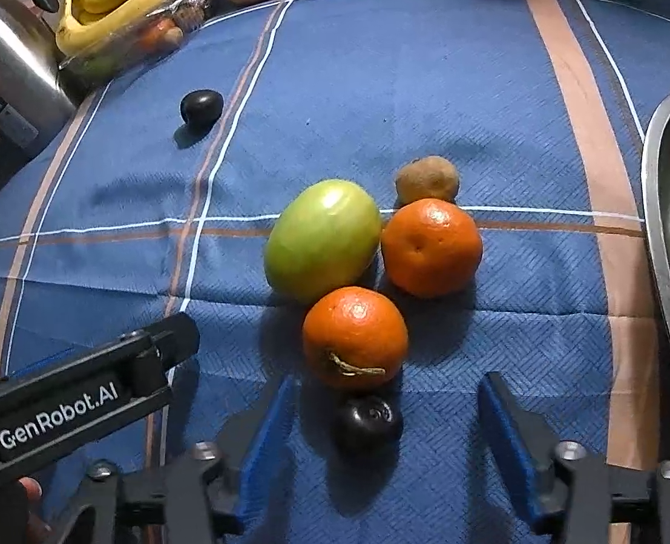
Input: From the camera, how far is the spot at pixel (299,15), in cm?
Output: Approximately 24.7 centimetres.
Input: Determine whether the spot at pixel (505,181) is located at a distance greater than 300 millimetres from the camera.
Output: No.
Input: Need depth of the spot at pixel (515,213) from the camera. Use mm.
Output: Approximately 144 millimetres.
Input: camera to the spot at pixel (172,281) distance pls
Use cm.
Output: Approximately 18.0 centimetres.
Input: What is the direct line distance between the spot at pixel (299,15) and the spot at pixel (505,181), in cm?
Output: Approximately 22.1 centimetres.
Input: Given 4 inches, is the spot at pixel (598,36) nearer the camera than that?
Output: No.
